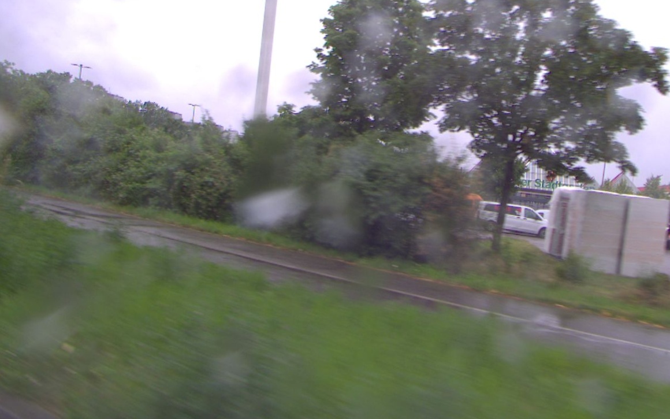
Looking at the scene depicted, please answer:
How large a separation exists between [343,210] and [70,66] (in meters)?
9.12

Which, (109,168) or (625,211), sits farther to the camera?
(109,168)

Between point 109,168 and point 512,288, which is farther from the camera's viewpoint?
point 109,168

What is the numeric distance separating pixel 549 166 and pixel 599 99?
505 cm

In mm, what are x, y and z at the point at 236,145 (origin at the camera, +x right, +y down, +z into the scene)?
(-2877, -1841, 17352)

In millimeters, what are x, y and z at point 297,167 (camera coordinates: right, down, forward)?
(-880, -990, 14095)

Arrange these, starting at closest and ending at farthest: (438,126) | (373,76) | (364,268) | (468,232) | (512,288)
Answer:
(512,288) < (364,268) < (468,232) < (438,126) < (373,76)

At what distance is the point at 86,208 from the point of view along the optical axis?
1725 cm

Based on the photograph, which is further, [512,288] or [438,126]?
[438,126]

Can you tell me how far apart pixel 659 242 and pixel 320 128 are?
40.0ft

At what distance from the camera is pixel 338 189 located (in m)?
13.2

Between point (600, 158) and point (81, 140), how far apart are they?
1770 cm

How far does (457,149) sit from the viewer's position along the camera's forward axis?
11.5 metres

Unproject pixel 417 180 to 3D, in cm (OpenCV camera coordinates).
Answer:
(176, -60, 1195)

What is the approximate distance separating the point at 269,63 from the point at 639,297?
129ft

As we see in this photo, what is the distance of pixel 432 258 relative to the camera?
1250 centimetres

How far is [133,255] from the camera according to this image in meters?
7.49

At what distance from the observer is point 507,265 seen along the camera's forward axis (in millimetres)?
11244

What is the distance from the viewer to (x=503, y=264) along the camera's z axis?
11289mm

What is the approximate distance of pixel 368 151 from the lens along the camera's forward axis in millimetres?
12852

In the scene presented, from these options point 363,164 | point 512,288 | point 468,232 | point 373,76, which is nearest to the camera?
point 512,288

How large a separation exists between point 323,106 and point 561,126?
37.9ft

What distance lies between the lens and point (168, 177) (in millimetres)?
17354
